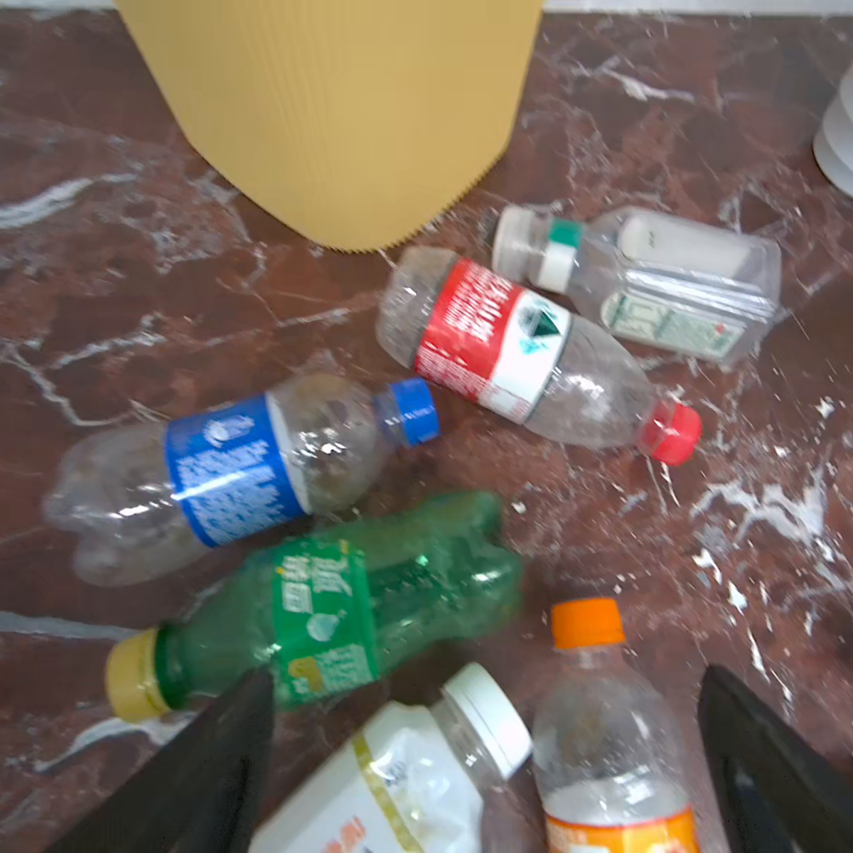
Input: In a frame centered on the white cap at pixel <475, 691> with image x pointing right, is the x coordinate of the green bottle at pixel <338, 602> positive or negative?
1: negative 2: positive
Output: 1
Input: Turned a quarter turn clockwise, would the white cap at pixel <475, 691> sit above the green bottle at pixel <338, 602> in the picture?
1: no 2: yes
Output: 1
